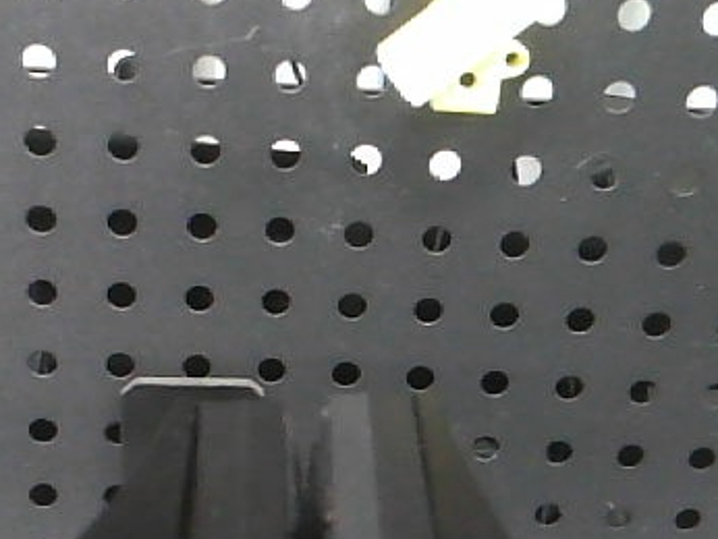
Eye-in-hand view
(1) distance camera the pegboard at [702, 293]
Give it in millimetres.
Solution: roughly 208 mm
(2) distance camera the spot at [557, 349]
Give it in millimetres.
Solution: roughly 212 mm
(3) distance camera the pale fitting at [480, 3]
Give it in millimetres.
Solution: roughly 140 mm
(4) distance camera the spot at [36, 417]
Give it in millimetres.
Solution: roughly 207 mm
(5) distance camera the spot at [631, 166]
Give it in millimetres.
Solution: roughly 197 mm
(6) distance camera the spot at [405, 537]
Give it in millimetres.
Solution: roughly 87 mm
